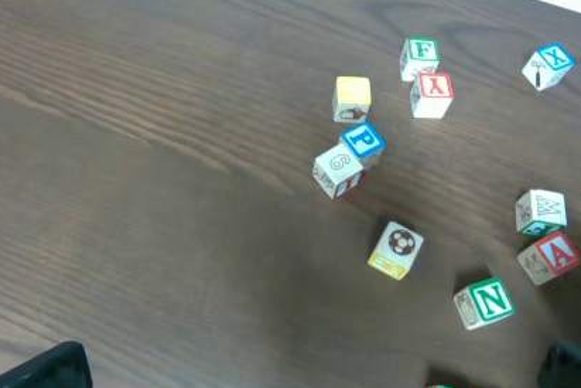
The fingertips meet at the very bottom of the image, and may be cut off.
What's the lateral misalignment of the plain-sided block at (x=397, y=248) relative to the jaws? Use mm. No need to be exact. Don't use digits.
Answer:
right: sixty-seven millimetres
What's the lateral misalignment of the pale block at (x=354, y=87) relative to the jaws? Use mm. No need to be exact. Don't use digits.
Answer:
right: thirty-nine millimetres
